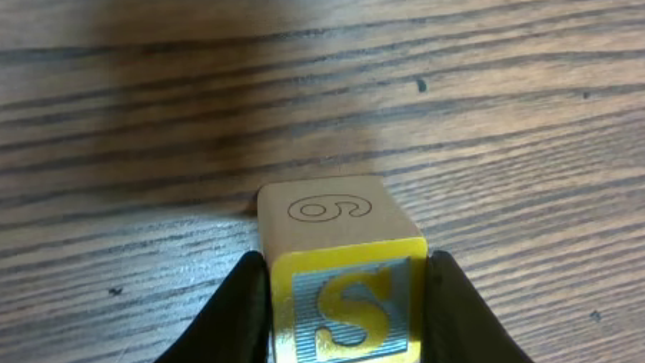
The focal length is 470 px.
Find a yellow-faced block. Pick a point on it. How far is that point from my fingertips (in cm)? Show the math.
Where the fingertips would meet: pixel (334, 278), depth ≈ 9.5 cm
Yellow-faced block: pixel (342, 240), depth ≈ 8.5 cm
Ahead = object depth - fingertip depth = 8.5 - 9.5 = -1.0 cm
Right of the fingertips ≈ 0.2 cm
Down from the fingertips ≈ -1.0 cm
Distance = √(ahead² + right² + down²) = √((-1.0)² + 0.2² + (-1.0)²) = 1.4 cm
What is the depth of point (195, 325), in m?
0.07
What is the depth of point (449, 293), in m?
0.07
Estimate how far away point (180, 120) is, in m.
0.10
